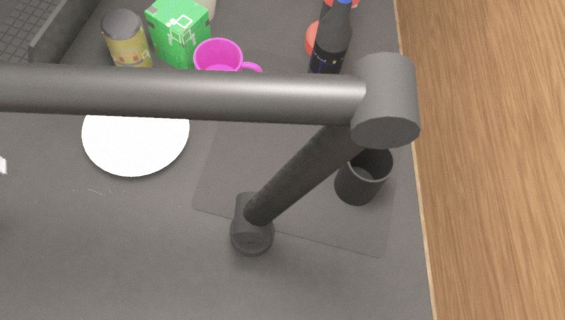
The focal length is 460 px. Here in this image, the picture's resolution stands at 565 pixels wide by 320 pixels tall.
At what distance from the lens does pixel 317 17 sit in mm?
967

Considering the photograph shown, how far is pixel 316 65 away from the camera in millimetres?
828

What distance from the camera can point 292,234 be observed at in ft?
2.505

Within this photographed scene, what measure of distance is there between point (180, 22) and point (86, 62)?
8.78 inches

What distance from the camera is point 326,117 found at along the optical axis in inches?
14.38

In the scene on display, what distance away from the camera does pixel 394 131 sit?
36.0 cm

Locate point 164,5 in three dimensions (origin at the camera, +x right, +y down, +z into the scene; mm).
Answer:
(-203, -264, 794)

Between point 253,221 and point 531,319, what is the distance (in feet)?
2.046

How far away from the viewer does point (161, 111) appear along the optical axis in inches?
14.60

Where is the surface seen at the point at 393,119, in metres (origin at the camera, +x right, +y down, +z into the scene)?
(0.082, -0.030, 0.344)

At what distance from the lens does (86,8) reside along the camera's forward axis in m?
0.847

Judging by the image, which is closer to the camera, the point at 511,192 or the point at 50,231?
the point at 50,231

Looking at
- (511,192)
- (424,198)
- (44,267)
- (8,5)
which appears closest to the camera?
(44,267)

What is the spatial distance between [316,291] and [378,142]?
41.8 centimetres

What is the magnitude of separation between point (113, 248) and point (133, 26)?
0.363 m

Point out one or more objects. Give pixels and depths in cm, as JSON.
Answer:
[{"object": "can", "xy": [126, 39], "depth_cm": 76.1}, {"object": "mug", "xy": [367, 169], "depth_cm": 81.1}, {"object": "plate", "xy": [133, 143], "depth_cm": 80.8}, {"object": "box", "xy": [178, 30], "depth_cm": 77.4}]

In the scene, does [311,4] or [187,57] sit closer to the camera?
[187,57]

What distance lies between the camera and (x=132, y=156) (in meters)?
0.797
